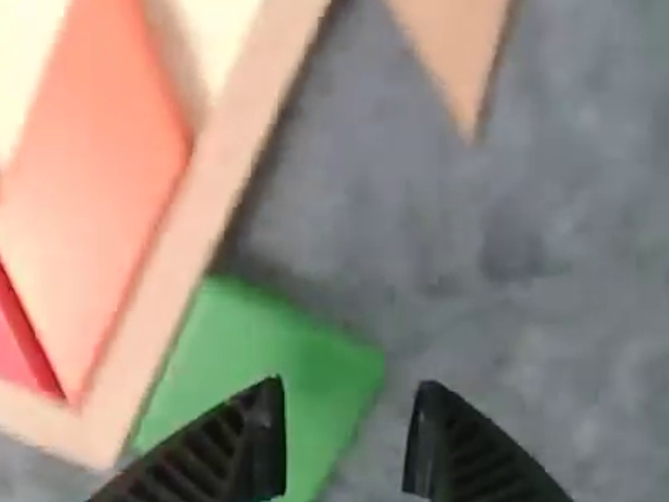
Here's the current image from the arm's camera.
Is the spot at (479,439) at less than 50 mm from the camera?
no
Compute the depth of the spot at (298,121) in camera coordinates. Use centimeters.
13.2 cm
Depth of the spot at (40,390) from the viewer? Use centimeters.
13.1 cm
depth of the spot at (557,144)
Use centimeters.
13.2 cm
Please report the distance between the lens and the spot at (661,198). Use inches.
5.3 in
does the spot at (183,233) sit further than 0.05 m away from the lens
yes
